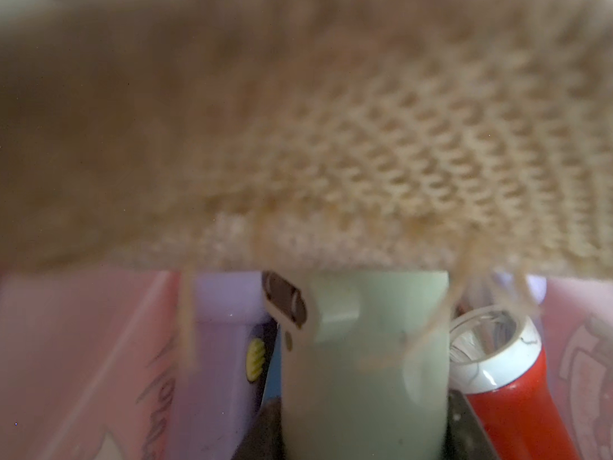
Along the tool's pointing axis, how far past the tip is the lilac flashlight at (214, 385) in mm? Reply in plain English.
Counting only the direction the gripper points, the lilac flashlight at (214, 385) is ahead of the jaw tips by 47 mm.

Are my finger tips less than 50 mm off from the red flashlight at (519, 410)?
No.

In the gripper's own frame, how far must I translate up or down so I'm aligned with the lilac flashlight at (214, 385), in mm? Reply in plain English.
The gripper's vertical error to the lilac flashlight at (214, 385), expressed in its own frame, is 45 mm down.

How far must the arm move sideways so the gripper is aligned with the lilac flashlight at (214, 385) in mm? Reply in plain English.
The horizontal offset in the image from the tool tip to the lilac flashlight at (214, 385) is 59 mm left.

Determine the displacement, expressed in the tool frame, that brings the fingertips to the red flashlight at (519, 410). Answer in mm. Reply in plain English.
The fingertips will meet the red flashlight at (519, 410) after a gripper-frame move of 71 mm right, 59 mm down and 46 mm forward.

